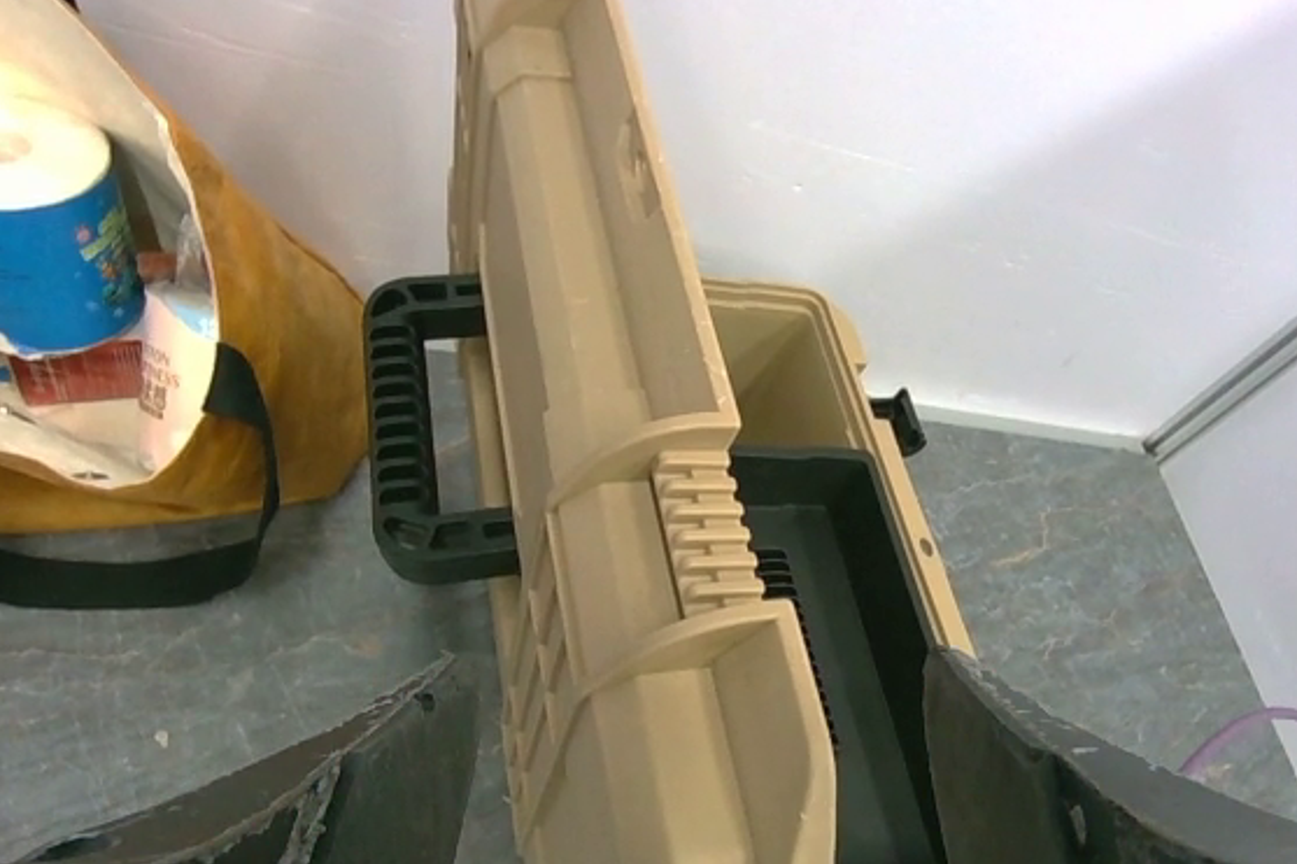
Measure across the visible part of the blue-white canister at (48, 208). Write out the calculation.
Real size ≈ 13.9 cm
Edge pixels: (48, 105), (48, 352)
Apparent size = 352 − 105 = 247 px
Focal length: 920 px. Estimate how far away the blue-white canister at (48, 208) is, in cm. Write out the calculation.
Distance = focal length × real size ÷ apparent size = 920 × 13.9 ÷ 247 = 51.8 cm
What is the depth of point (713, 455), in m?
0.242
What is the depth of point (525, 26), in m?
0.331
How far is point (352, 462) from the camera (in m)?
0.640
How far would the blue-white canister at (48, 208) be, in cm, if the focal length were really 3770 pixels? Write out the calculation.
Distance = focal length × real size ÷ apparent size = 3770 × 13.9 ÷ 247 = 212.2 cm
